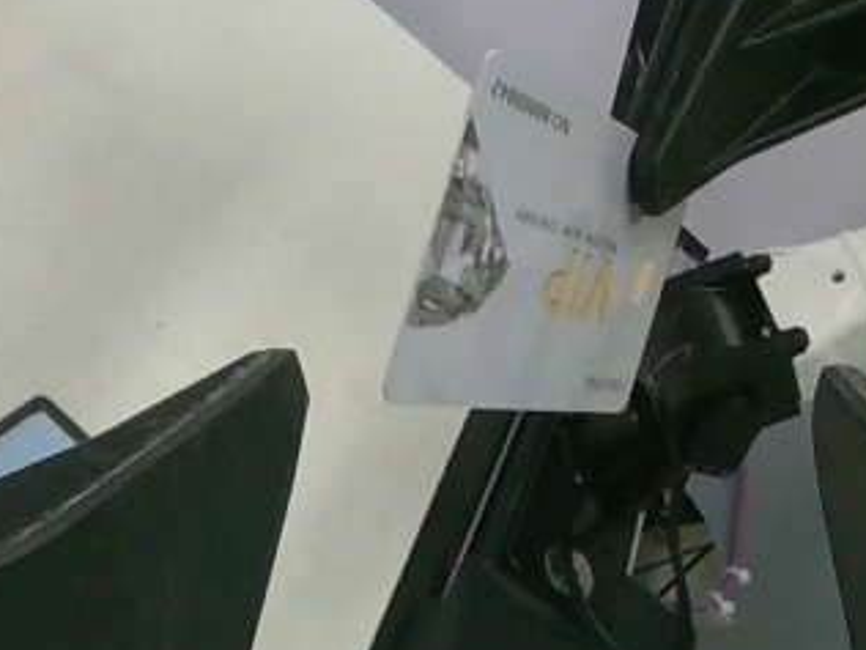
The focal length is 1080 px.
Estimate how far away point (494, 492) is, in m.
0.541
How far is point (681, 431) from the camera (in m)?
0.531
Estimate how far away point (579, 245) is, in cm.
18.6
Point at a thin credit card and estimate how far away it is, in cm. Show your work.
Position in the image: (543, 272)
Opposite edges: (501, 407), (593, 105)
Span in pixels = sqrt((593 - 501)**2 + (407 - 105)**2) = 316 px
Physical span ~ 5.2 cm
Distance from the camera = focal length * physical span / span in pixels = 1080 * 5.2 / 316 = 17.8 cm
